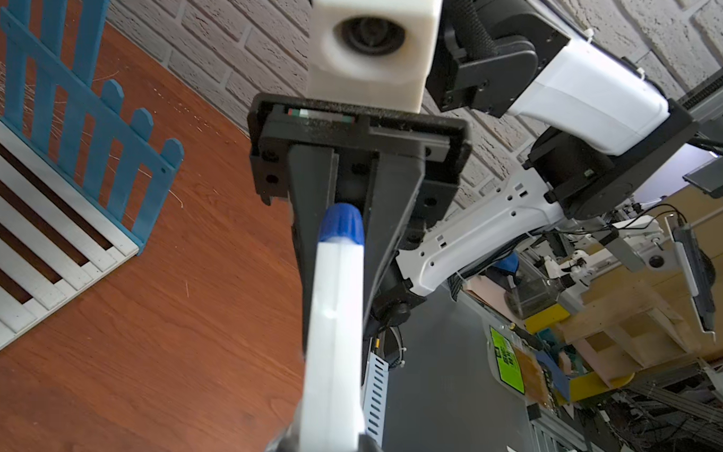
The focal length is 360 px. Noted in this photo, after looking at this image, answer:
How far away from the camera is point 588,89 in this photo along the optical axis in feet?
1.018

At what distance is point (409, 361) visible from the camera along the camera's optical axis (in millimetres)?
624

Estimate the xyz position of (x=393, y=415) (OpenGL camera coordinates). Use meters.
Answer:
(0.045, -0.269, -0.533)

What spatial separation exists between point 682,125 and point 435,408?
1.555 ft

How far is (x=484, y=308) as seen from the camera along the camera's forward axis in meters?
0.920

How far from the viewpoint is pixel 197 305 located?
16.93 inches

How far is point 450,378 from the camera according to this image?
2.213 feet

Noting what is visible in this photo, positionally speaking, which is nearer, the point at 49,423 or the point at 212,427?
the point at 49,423

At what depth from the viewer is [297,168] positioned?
0.520ft

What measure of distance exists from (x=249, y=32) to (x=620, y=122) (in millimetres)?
595

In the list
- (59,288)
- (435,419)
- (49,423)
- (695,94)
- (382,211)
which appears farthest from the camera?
(695,94)

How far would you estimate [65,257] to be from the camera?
1.139ft

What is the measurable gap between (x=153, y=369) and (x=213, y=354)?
69 millimetres

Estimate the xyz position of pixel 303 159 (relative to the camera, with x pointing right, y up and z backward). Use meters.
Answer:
(-0.027, 0.028, -0.161)

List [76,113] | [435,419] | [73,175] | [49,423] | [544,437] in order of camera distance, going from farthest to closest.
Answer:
[544,437] → [435,419] → [73,175] → [76,113] → [49,423]

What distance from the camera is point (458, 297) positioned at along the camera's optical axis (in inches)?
34.14

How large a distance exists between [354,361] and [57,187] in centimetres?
46.0

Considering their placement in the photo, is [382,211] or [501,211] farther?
[501,211]

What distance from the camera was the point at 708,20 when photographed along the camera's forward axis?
0.579 meters

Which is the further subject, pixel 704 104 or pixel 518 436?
pixel 518 436

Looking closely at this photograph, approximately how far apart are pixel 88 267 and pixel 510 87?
0.424 m

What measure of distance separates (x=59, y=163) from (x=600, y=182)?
1.961 ft

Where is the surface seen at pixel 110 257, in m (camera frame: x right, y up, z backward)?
(-0.283, -0.034, -0.375)
